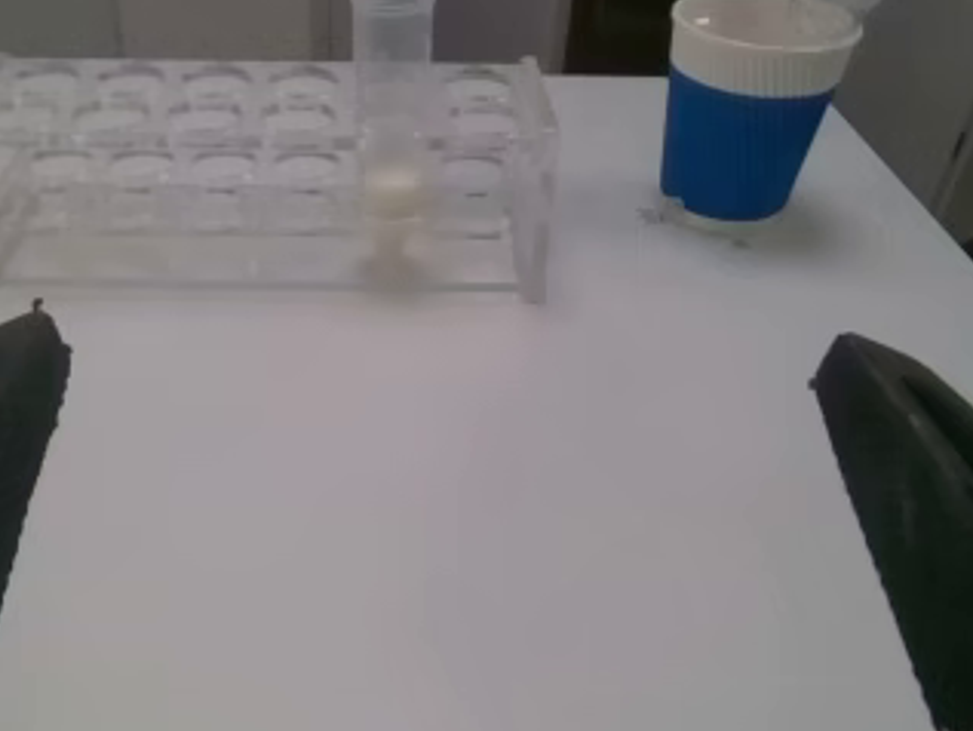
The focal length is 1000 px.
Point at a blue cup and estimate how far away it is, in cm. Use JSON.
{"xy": [756, 47], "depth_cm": 39.6}
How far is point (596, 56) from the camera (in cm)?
242.9
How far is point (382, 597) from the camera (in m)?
0.296
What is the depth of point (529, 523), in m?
0.319
